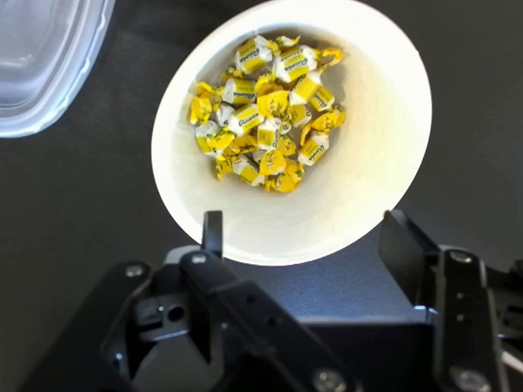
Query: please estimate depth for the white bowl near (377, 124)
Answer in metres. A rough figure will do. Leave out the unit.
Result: 0.26
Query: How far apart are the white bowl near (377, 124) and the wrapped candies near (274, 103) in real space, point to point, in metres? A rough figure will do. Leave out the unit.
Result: 0.07
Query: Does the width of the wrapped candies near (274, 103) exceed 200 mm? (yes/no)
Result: No
